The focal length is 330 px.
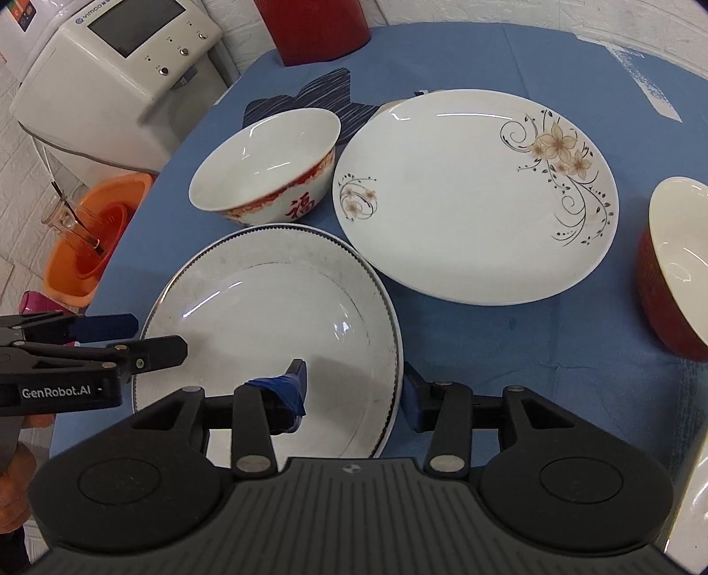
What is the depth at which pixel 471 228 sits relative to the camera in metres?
0.192

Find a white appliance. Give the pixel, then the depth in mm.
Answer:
(115, 66), 285 mm

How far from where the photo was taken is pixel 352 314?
168mm

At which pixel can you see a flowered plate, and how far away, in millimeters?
(478, 194), 202 millimeters

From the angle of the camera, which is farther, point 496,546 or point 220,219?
point 220,219

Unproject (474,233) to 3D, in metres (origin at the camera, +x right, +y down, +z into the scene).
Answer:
(0.074, -0.033, 0.190)

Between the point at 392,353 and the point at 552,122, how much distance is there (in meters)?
0.200

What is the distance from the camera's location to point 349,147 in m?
0.212

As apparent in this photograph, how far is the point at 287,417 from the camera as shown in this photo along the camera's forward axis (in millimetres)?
94

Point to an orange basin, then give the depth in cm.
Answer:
[119,193], 55.5 cm

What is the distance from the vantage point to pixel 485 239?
0.186 m

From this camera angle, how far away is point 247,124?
333 mm

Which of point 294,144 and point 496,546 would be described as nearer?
point 496,546

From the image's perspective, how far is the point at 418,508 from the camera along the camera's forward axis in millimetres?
45

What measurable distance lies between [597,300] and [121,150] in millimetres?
682

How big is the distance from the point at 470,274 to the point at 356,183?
0.306ft

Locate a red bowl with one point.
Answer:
(672, 265)

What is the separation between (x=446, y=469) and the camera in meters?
0.055

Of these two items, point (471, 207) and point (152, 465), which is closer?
point (152, 465)

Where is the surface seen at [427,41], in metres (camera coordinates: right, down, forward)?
(0.097, -0.319, 0.333)

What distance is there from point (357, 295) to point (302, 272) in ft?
0.115
